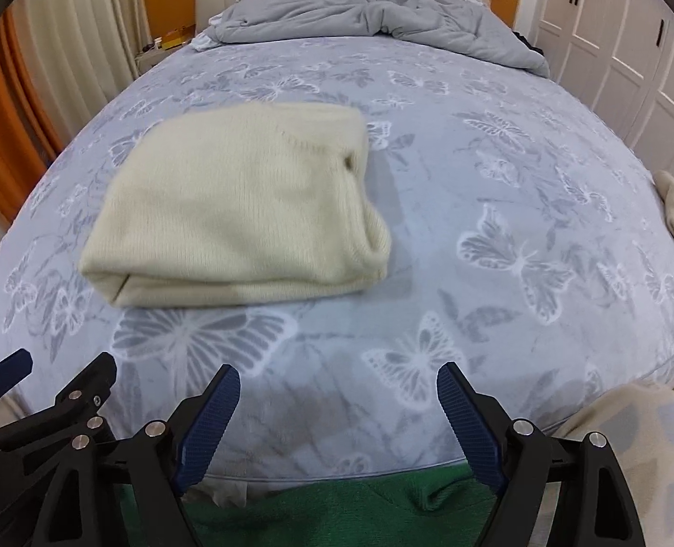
**Question:** Range to the green cloth near x=350, y=527 in millimetres? Number only.
**Answer:** 129

**Question:** What distance separates the sweater near x=237, y=210 from the camera in millimetres? Number only.
**Answer:** 184

**Question:** How far is it from point x=349, y=149 over to point x=426, y=384 in millimetres? Number only.
**Answer:** 169

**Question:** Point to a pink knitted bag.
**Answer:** Not in view

